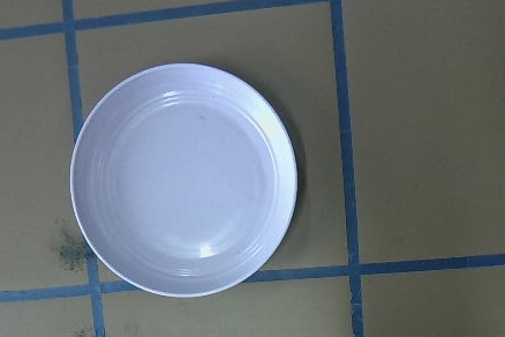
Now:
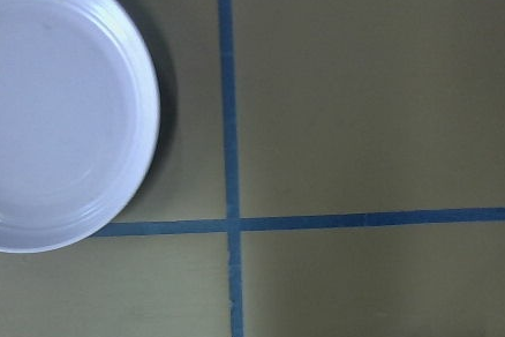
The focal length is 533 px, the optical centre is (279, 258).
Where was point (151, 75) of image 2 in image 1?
[289, 152]
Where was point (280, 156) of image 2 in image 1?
[393, 211]
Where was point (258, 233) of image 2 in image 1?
[376, 276]
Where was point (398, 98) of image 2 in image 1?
[491, 159]
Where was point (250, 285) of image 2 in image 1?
[370, 320]
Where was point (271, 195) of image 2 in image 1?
[386, 244]
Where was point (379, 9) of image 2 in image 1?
[472, 89]
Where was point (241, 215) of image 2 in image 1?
[361, 261]
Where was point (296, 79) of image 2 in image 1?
[405, 148]
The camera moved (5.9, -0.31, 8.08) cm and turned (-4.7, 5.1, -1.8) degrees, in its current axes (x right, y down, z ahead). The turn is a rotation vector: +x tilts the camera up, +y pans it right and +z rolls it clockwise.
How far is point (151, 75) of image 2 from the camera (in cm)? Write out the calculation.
Match in image 1: (289, 152)
Lens distortion: small
Without the rotation = (289, 152) rotated by (4.7, -5.1, 1.8) degrees = (245, 105)
Parallax in x = 245 − 151 = 94 px
Pixels from centre = 245 − 279 = -34 px
Depth = (focal length × move right − pixels from centre × move ahead) ÷ parallax = (533 × 5.9 − (-34) × 8.08) ÷ 94 = (3144.7 − (-274.72)) ÷ 94 = 3419.42 ÷ 94 = 36.4 cm
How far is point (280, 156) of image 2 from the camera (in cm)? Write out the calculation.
Match in image 1: (393, 211)
Lens distortion: small
Without the rotation = (393, 211) rotated by (4.7, -5.1, 1.8) degrees = (347, 170)
Parallax in x = 347 − 280 = 67 px
Pixels from centre = 347 − 279 = 68 px
Depth = (focal length × move right − pixels from centre × move ahead) ÷ parallax = (533 × 5.9 − 68 × 8.08) ÷ 67 = (3144.7 − 549.44) ÷ 67 = 2595.26 ÷ 67 = 38.7 cm
